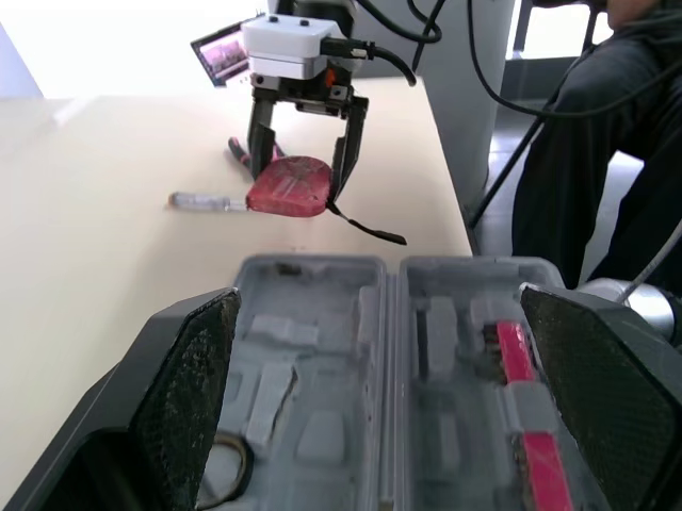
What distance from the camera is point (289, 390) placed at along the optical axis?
0.263 m

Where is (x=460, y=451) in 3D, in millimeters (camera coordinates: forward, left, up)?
(232, -65, -107)

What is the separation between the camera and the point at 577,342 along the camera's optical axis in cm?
8.1

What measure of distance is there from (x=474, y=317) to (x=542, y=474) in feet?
0.346

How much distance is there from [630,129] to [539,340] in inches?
37.11

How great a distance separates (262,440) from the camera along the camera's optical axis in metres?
0.239

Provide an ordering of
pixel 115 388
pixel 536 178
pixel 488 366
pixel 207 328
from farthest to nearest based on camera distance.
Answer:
pixel 536 178
pixel 488 366
pixel 207 328
pixel 115 388

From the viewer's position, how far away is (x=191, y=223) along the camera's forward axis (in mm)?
423

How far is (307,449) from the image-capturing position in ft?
0.773

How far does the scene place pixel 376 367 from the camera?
0.262 m

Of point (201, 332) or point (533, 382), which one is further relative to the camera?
point (533, 382)

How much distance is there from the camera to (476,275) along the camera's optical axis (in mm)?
326

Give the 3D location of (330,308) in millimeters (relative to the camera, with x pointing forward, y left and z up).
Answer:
(312, 9, -37)

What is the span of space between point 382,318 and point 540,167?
2.365 ft

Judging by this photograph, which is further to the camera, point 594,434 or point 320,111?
point 320,111

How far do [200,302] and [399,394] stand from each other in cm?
18.6

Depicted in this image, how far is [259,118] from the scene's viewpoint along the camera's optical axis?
0.315m

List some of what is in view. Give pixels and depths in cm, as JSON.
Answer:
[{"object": "screwdriver", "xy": [208, 201], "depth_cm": 44.5}]
